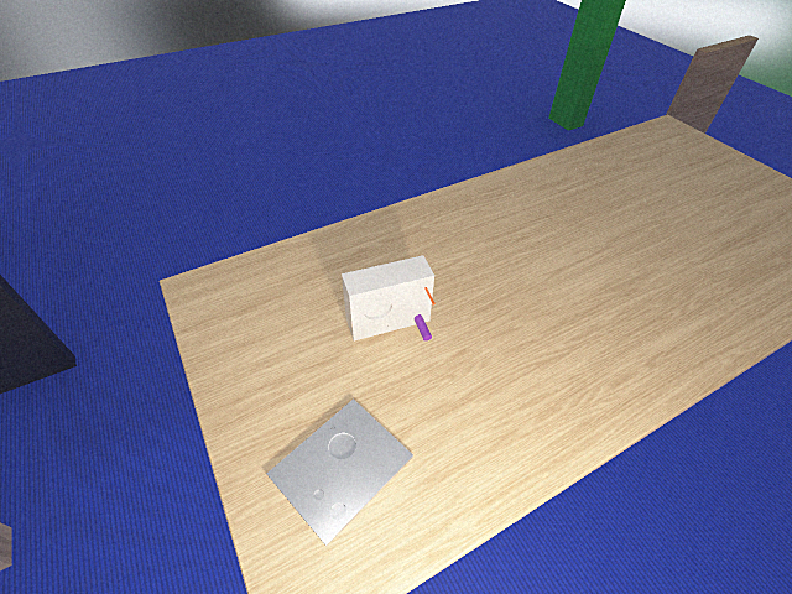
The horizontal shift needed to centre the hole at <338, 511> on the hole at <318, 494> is 4.0 cm.
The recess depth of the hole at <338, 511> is 0.6 cm.
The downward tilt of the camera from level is 49°.
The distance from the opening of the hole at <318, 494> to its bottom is 0.7 cm.
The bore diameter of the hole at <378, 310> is 5.5 cm.
